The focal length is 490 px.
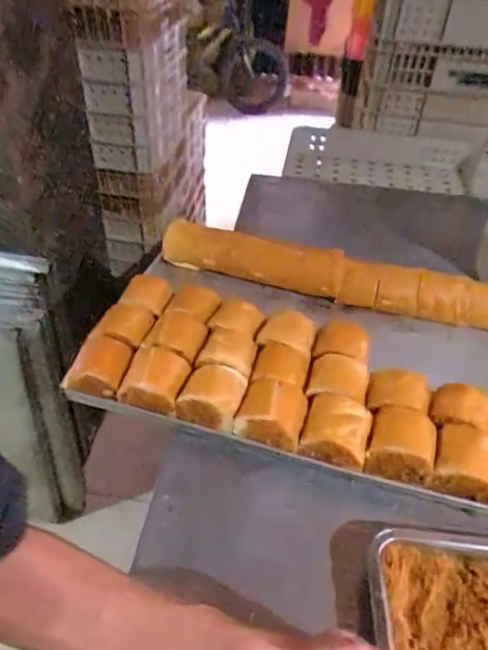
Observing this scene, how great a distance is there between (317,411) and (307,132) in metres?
1.268

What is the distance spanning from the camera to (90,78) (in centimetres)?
134.2

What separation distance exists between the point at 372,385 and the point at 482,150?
139.7 cm

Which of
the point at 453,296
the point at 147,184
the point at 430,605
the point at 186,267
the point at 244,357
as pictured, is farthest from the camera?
the point at 147,184

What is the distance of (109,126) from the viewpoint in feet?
4.672

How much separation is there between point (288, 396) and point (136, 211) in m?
1.134

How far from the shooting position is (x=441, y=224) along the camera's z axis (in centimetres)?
122.0

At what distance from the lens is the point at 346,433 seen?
24.45 inches

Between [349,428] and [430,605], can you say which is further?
[349,428]

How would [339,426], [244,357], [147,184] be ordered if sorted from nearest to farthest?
[339,426]
[244,357]
[147,184]

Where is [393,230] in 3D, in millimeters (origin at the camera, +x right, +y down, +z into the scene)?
(403, -257, 1320)

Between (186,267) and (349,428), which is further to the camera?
(186,267)

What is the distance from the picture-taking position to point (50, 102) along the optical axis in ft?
4.481

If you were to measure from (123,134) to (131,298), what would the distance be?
814 mm

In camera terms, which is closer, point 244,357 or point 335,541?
point 335,541

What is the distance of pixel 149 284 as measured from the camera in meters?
0.845

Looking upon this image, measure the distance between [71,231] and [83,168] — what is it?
22.2 centimetres

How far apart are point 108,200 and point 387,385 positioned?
1.224 meters

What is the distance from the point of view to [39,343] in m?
1.109

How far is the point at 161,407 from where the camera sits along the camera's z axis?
686 mm

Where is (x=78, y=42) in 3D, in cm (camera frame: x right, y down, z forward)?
(-44.6, -76.2, 130.1)

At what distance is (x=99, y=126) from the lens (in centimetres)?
142.8

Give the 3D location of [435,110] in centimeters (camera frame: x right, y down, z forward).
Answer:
(66.4, -74.5, 168.4)
